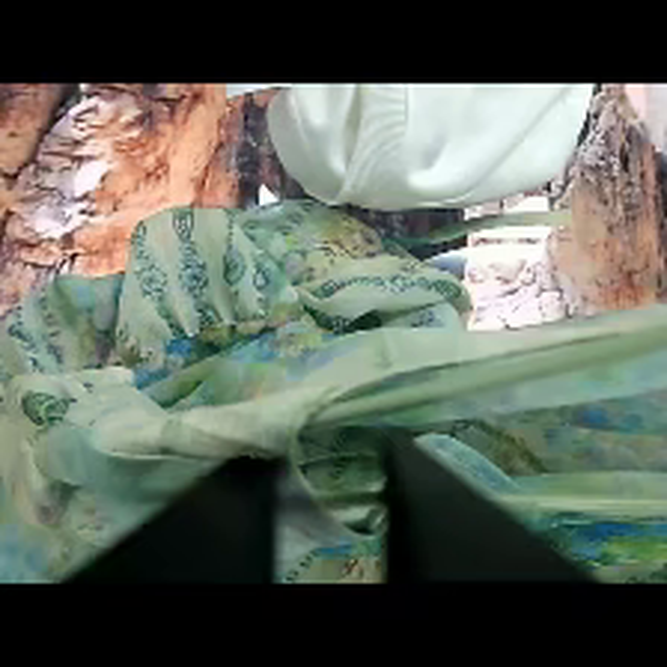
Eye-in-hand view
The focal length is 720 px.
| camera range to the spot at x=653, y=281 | 19.1 in |
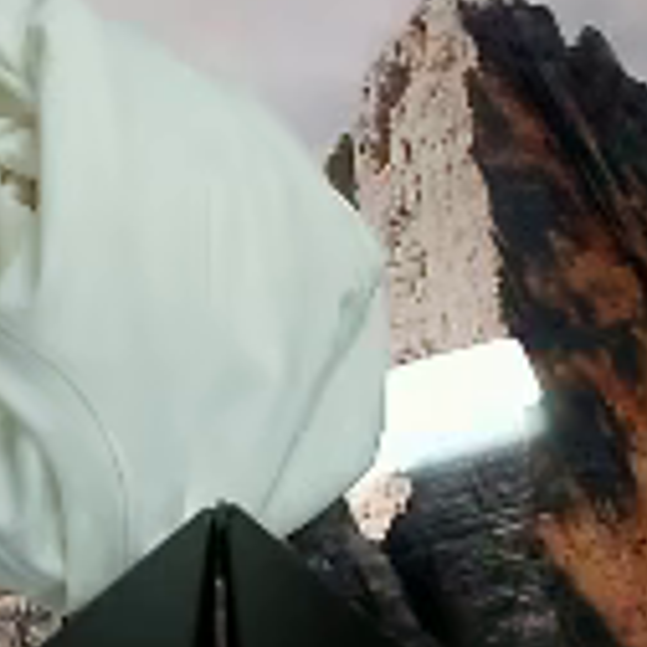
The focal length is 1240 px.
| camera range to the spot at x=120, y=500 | 20.2 in |
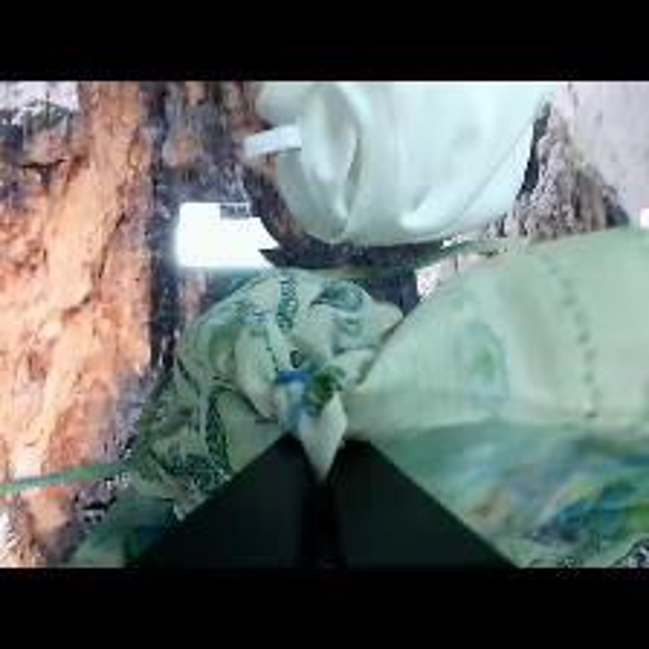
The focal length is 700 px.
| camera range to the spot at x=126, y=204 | 19.0 in |
